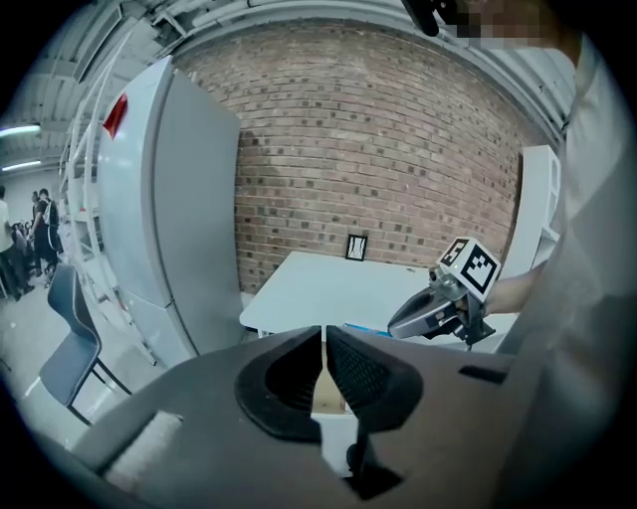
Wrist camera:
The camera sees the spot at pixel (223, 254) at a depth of 0.749 meters.
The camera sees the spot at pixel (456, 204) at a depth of 0.771 meters.
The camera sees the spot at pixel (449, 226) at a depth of 0.820 meters.
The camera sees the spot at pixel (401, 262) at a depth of 0.919 meters.
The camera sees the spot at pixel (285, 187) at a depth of 0.810 meters.
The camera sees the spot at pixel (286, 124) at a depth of 0.692 meters.
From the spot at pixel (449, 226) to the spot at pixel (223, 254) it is 1.414 meters.
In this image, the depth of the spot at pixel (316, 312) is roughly 0.435 meters.
